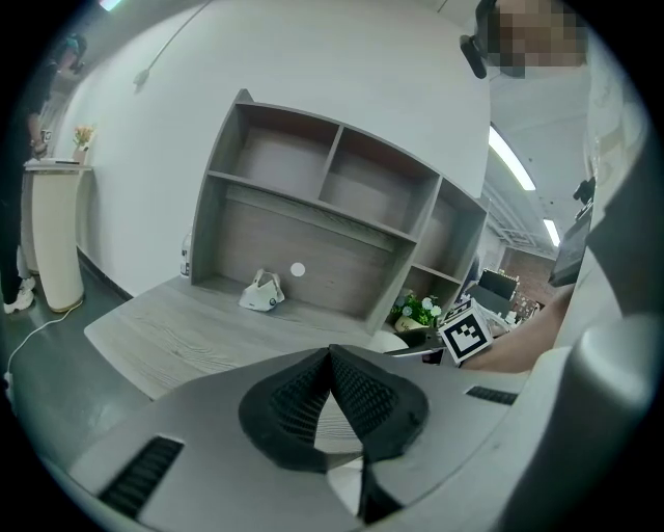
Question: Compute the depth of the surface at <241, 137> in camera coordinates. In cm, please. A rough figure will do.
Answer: Roughly 38 centimeters.

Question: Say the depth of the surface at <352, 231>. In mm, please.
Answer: Roughly 517 millimeters.

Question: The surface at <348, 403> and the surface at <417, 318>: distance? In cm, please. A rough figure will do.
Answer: Roughly 56 centimeters.

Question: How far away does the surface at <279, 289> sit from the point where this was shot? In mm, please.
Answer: Roughly 489 millimeters.

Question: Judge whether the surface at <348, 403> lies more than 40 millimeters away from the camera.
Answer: Yes.

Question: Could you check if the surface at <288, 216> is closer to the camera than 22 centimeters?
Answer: No.

